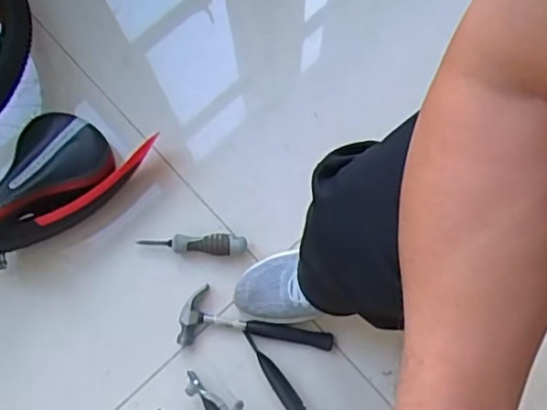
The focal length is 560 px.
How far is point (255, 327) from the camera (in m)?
0.825
